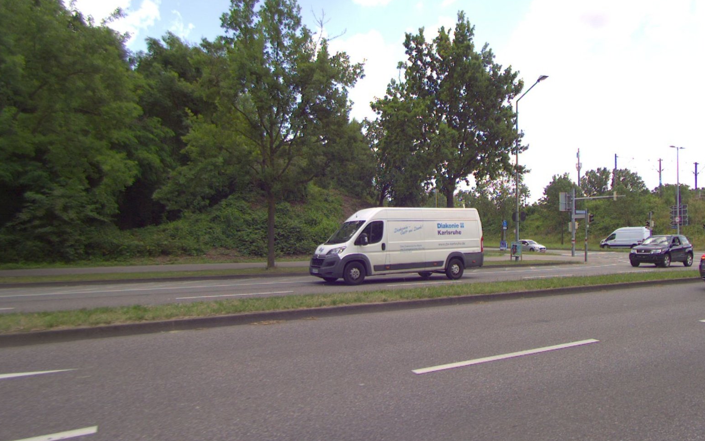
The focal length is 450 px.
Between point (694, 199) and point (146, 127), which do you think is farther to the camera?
point (694, 199)

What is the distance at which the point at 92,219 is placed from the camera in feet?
76.5

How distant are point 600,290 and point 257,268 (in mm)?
12585

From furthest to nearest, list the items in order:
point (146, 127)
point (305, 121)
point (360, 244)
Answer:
point (146, 127) → point (305, 121) → point (360, 244)

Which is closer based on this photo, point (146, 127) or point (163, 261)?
point (163, 261)

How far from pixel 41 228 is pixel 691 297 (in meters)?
24.7

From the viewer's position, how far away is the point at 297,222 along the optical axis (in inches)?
1107

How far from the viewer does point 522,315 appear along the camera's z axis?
728cm

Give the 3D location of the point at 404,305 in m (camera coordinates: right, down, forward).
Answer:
(0.96, 1.48, 8.06)

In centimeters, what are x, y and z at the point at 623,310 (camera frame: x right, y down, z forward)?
(490, 156, 774)

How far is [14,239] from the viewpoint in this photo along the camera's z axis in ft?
71.1

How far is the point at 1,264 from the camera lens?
19.1 m

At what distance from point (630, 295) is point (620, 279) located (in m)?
2.12

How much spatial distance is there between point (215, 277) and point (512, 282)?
385 inches

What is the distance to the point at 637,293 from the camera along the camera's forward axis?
9775mm

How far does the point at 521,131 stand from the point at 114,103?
17762 mm

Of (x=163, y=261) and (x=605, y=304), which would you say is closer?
(x=605, y=304)

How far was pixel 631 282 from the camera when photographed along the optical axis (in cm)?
1160

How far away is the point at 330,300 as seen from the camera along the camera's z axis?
7726 mm

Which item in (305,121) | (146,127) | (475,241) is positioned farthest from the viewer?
(146,127)

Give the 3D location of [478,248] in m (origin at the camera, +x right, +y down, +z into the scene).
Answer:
(4.72, 1.01, 16.41)

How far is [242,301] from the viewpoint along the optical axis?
7.51 metres

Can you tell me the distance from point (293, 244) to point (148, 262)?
858cm
